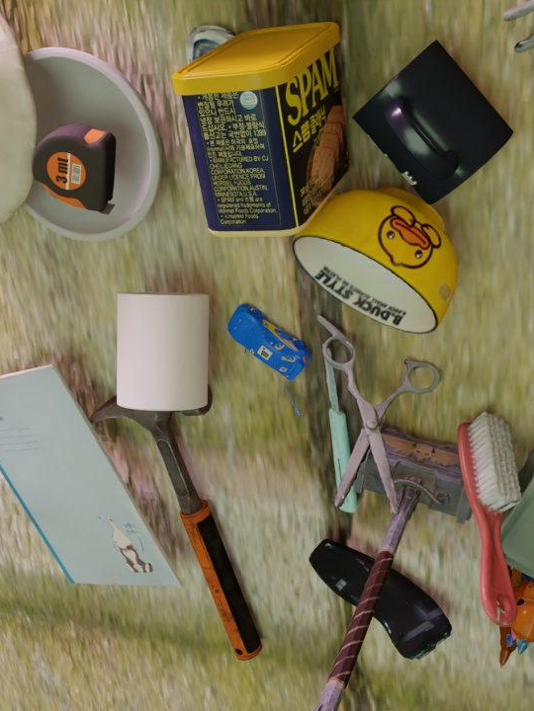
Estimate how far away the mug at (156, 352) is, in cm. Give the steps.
Edges: (162, 294), (162, 411)
Physical size across the line of sight ≈ 9.8 cm
Size in the image = 411 - 294 = 117 px
Focal length ≈ 910 px
Depth = focal length * physical size / size in the image = 910 * 9.8 / 117 = 76.2 cm
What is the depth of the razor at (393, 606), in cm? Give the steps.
Edges: (323, 539), (437, 646)
Physical size across the line of sight ≈ 13.9 cm
Size in the image = sqrt((437 - 323)^2 + (646 - 539)^2) = 156 px
Depth = focal length * physical size / size in the image = 910 * 13.9 / 156 = 81.1 cm
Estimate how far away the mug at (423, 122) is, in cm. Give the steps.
Edges: (393, 77), (475, 173)
Physical size across the line of sight ≈ 8.0 cm
Size in the image = sqrt((475 - 393)^2 + (173 - 77)^2) = 126 px
Depth = focal length * physical size / size in the image = 910 * 8.0 / 126 = 57.8 cm
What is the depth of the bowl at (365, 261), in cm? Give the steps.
Edges: (296, 260), (457, 260)
Physical size across the line of sight ≈ 11.3 cm
Size in the image = 457 - 296 = 161 px
Depth = focal length * physical size / size in the image = 910 * 11.3 / 161 = 63.9 cm
